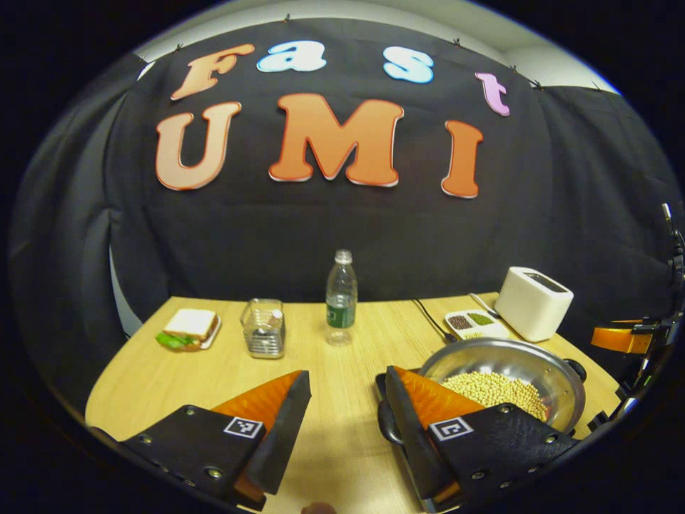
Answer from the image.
The distance from the camera to the sandwich at pixel (189, 328) is 400 mm.
Of the spot at pixel (242, 337) and the spot at pixel (261, 237), the camera is farther from the spot at pixel (261, 237).
As the crow flies, the sandwich at pixel (189, 328) to the spot at pixel (242, 337) is 131 mm.
Relative to the camera, the spot at pixel (227, 128) sits at a depth of 516 mm.
From where the picture was taken, the spot at pixel (272, 365) is about 388 mm away.
In camera coordinates, the spot at pixel (195, 336) has a depth of 387 mm.
